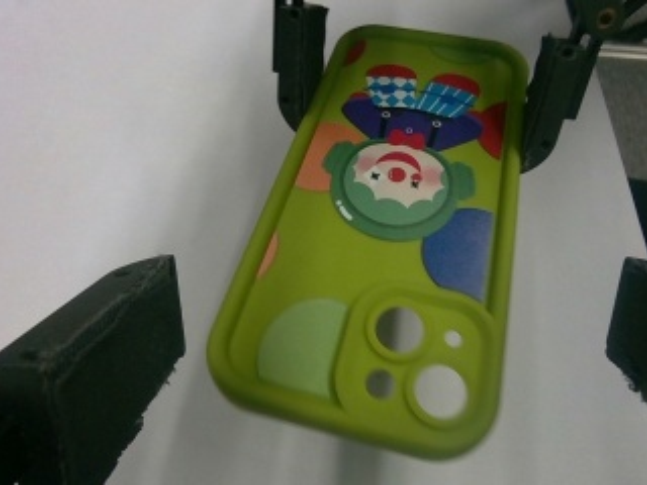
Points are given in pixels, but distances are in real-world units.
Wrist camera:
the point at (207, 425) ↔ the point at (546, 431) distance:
0.137 m
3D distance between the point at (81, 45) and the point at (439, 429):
0.317 m
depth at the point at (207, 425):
0.180 m
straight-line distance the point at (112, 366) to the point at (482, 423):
0.078 m
